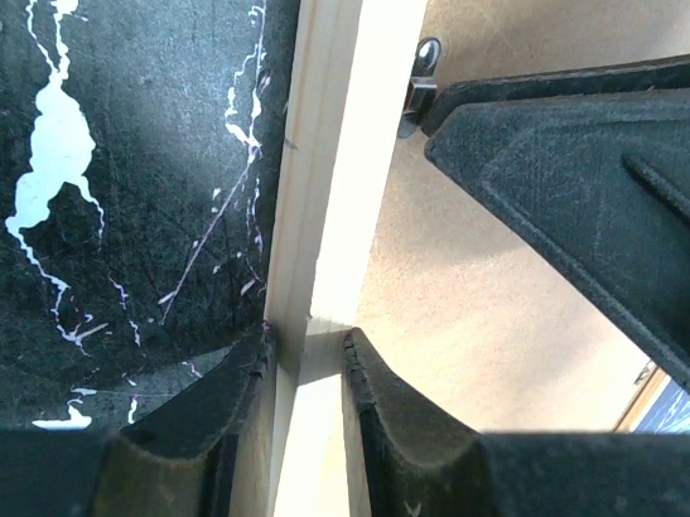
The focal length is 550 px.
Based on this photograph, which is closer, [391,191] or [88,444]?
[88,444]

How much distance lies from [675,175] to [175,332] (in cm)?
11.2

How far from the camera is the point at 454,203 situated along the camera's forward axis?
15.5 centimetres

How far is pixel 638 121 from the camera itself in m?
0.10

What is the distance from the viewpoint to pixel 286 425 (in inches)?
6.01

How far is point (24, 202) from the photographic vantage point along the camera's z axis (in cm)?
9.6

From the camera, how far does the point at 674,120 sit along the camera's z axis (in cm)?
9.6

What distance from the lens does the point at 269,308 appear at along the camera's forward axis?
0.474 feet

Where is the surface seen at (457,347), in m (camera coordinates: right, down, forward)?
(0.041, 0.033, 0.202)

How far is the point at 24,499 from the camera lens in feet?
0.10

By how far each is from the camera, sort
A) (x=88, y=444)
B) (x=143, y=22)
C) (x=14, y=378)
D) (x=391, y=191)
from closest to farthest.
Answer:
(x=88, y=444)
(x=143, y=22)
(x=14, y=378)
(x=391, y=191)

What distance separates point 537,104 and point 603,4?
0.06 metres

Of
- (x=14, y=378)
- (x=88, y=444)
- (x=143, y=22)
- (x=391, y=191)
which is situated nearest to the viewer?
(x=88, y=444)

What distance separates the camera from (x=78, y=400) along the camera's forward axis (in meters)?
0.13

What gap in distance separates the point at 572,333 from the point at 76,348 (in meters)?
0.22

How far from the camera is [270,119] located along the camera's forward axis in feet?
0.38

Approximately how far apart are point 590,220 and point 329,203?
0.05 m

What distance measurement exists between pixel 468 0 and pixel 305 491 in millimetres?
148

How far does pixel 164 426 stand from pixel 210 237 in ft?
0.19

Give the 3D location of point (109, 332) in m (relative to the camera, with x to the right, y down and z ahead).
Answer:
(-0.054, 0.017, 0.122)

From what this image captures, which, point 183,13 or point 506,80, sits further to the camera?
point 506,80

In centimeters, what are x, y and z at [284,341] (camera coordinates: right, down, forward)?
(-1.6, 2.2, 14.1)

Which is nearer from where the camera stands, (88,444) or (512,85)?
(88,444)
